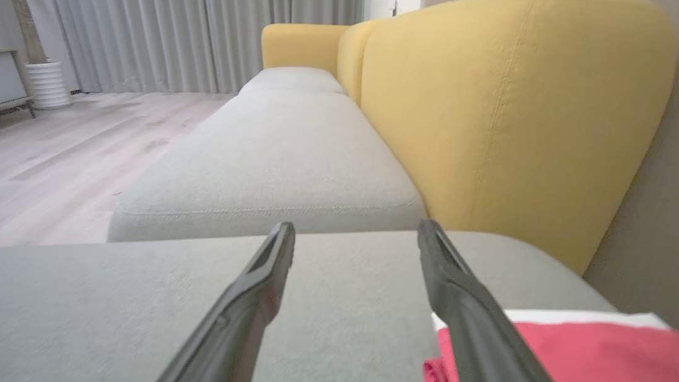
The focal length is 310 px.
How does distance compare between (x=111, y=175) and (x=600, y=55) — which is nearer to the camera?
(x=600, y=55)

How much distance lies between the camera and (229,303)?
74 mm

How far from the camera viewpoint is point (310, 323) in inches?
9.52

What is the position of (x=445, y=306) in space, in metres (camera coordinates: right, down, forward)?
(0.027, 0.030, 0.077)

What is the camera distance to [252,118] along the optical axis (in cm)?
89.6

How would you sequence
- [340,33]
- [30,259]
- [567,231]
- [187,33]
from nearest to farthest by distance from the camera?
[30,259] → [567,231] → [340,33] → [187,33]

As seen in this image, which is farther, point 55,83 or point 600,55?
point 55,83

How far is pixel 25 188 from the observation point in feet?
4.23

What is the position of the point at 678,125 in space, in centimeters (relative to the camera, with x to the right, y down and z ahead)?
(49.8, -9.8, 41.4)

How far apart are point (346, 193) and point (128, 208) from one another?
0.35 meters

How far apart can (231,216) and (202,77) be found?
3339mm

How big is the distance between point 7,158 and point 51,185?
1.917 feet

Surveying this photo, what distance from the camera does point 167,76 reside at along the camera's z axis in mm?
3288

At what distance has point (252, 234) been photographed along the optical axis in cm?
49.8

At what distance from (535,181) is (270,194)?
1.375 feet

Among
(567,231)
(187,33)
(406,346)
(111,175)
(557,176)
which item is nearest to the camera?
(406,346)

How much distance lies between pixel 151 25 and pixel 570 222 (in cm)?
380.5

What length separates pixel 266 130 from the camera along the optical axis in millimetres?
777

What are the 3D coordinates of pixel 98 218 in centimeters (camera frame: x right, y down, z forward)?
(-84.9, 9.8, 109.1)

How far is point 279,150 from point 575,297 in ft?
1.80

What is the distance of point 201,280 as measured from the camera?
0.29 metres

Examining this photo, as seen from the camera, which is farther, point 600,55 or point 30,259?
point 600,55

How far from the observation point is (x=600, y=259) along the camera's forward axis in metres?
0.55
